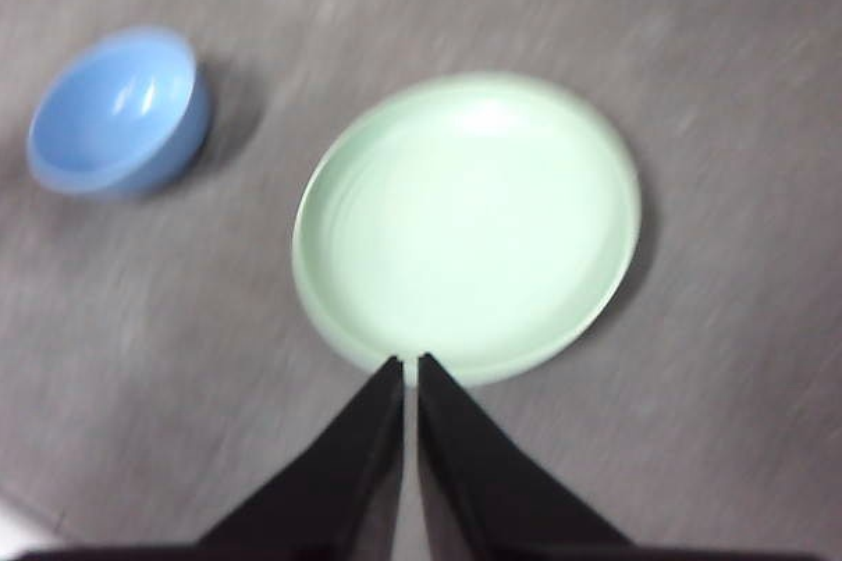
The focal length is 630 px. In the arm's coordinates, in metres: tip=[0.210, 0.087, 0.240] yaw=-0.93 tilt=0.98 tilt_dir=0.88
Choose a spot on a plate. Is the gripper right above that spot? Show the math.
Plate: pixel (466, 226)
Where the gripper would land: (554, 526)
Gap right in the picture ≈ -0.032 m
Gap up in the picture ≈ 0.163 m
Picture right, in the arm's axes = (cos(yaw), sin(yaw)) = (cos(-0.93), sin(-0.93)) = (0.598, -0.802)
Picture up, in the arm's axes = (-sin(yaw), cos(yaw)) = (0.802, 0.598)
Move = gap right × picture right + gap up × picture up = -0.032 × (0.598, -0.802) + 0.163 × (0.802, 0.598) = (0.112, 0.123) m
Target = tip + move = (0.210, 0.087) + (0.112, 0.123) = (0.322, 0.210) m
Length of the move = √(0.112² + 0.123²) = 0.166 m
Lined up (within 0.02 m)? 0.166 ≥ 0.02, so no
